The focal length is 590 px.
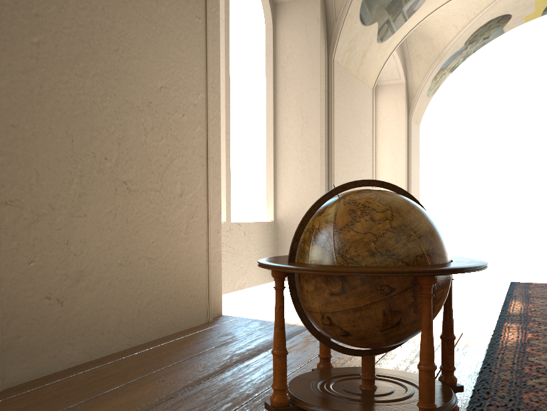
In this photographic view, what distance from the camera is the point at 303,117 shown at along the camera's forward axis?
11087mm

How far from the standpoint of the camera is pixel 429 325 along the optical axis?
288cm

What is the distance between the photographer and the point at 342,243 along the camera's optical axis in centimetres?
305

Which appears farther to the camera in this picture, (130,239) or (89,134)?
(130,239)

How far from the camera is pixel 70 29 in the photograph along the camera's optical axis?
4866 millimetres

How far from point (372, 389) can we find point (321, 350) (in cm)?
60

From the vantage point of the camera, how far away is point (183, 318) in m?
6.37

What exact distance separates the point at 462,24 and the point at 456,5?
31.0 inches

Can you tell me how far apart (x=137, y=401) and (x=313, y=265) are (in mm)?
1739

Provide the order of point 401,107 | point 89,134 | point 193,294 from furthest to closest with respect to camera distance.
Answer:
point 401,107 → point 193,294 → point 89,134

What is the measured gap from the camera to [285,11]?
11256 millimetres

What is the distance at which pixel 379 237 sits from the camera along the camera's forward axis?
301 cm

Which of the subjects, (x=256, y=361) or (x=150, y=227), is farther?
(x=150, y=227)

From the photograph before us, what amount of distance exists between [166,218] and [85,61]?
5.89 ft

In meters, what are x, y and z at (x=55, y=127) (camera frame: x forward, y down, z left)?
(4.68, -0.62, 1.73)

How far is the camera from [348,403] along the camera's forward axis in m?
3.12

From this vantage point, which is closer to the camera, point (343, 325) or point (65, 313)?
point (343, 325)

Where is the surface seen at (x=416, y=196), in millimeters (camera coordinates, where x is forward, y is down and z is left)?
(19453, -270, -4639)

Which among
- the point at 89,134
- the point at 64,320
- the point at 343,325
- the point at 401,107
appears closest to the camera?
the point at 343,325

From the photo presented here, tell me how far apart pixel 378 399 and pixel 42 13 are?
12.3 feet

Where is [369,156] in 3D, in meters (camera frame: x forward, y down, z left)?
(13.83, -1.13, -2.20)

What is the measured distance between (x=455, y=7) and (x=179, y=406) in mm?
15203

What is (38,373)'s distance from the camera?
4436 millimetres
